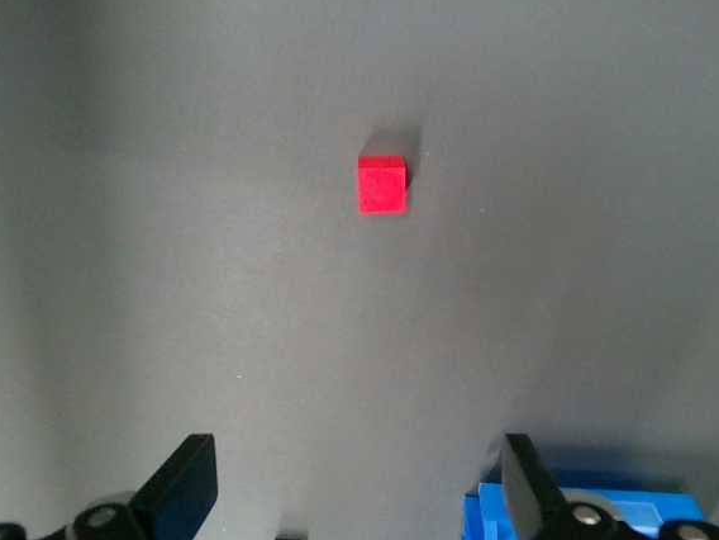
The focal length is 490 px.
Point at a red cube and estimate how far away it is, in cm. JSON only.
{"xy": [380, 173], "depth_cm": 36.5}
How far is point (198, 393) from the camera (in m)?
0.507
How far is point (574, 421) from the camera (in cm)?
53.5
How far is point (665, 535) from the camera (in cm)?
9.6
